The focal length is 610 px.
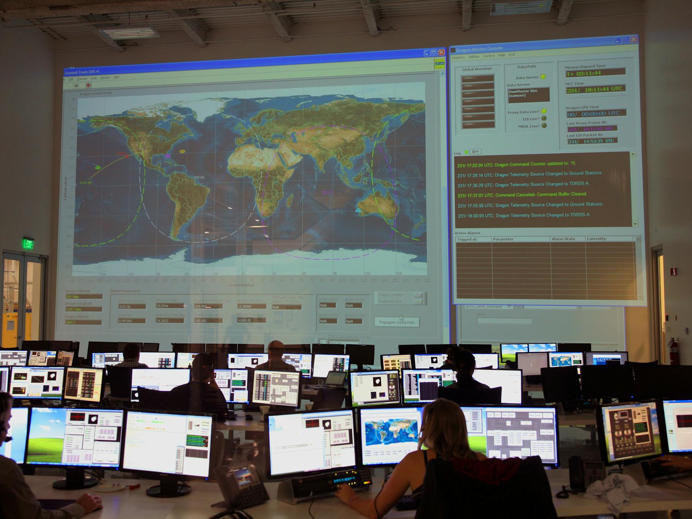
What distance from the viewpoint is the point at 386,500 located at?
9.01 ft

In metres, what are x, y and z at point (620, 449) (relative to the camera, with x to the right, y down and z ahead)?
(1.50, 1.04, 3.35)

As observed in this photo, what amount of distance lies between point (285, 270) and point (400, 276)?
1712 millimetres

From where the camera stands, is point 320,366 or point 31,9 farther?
point 31,9

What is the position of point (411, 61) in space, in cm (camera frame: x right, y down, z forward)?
(97, -293, 902)

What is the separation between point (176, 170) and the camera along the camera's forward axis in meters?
9.39

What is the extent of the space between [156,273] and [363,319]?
3274 mm

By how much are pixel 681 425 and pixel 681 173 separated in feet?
16.1

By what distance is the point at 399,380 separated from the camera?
5.21 metres

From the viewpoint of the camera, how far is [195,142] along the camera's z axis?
940 cm

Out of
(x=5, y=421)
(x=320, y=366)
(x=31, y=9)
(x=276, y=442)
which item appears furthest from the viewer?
(x=31, y=9)

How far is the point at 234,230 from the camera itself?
9.23m

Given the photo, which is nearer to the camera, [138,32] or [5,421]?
[5,421]

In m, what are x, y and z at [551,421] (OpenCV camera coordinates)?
(1.10, 0.87, 3.28)

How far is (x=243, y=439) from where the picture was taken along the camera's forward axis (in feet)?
19.5

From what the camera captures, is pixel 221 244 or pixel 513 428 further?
pixel 221 244

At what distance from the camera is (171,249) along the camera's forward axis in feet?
30.6

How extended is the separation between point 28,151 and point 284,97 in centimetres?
414

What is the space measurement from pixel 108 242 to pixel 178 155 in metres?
1.74

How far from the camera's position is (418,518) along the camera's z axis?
2064mm

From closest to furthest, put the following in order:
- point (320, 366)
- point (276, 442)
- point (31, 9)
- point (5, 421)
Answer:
point (5, 421) < point (276, 442) < point (320, 366) < point (31, 9)

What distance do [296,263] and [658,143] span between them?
5251 millimetres

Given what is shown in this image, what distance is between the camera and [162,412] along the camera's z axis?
3090mm
